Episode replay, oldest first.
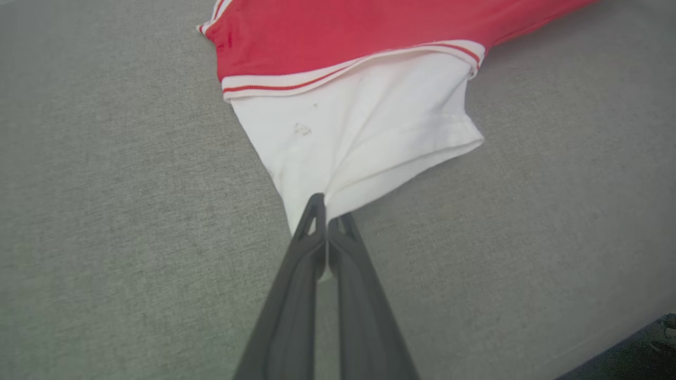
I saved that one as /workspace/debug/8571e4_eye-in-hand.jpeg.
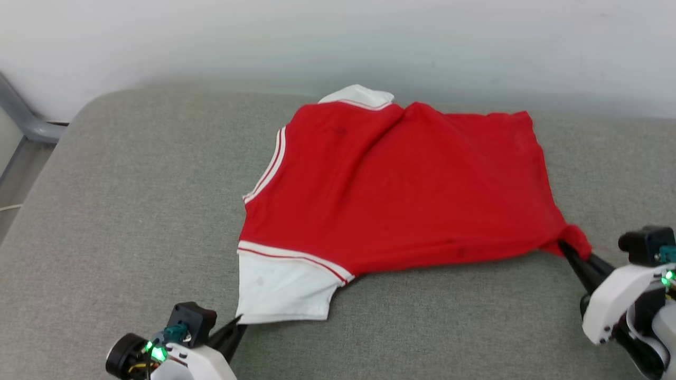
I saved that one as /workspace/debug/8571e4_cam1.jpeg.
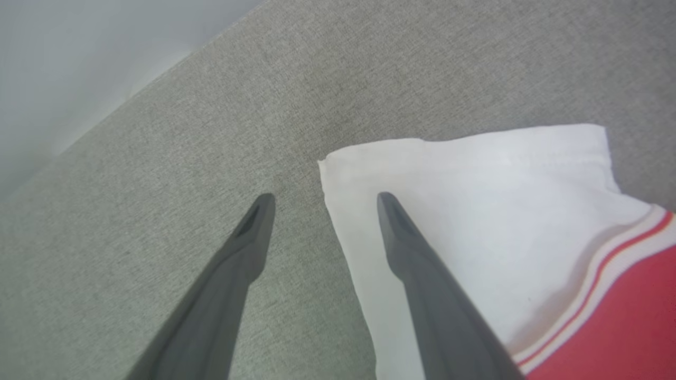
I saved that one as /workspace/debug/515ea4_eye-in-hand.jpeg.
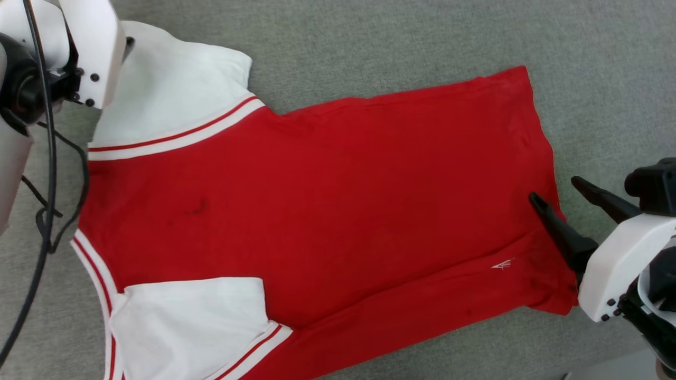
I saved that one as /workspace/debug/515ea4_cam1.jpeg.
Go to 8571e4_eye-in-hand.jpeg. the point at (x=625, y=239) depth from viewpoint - 15.7 cm
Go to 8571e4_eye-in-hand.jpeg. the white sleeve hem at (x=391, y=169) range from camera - 13.4 cm
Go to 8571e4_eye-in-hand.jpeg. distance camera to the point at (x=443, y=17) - 18.6 cm
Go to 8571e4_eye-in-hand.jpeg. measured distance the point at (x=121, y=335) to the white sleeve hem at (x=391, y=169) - 16.0 cm
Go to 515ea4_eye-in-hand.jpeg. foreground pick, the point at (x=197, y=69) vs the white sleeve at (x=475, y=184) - the white sleeve at (x=475, y=184)
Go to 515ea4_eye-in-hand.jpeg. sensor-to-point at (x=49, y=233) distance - 16.5 cm
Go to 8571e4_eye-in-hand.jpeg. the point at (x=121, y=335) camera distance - 12.3 cm
